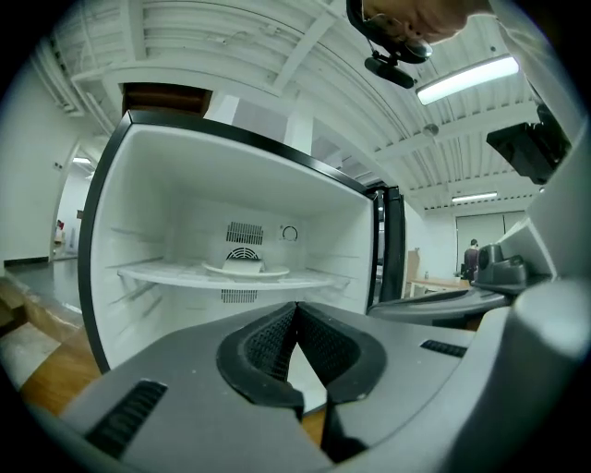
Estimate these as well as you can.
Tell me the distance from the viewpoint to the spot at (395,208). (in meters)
0.234 m
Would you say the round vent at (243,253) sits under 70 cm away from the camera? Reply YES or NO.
YES
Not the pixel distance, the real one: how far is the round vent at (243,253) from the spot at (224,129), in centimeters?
25.9 cm
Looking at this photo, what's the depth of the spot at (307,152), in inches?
59.8 in
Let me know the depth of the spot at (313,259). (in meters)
0.371 m
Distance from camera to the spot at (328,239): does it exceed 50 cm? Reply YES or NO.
NO
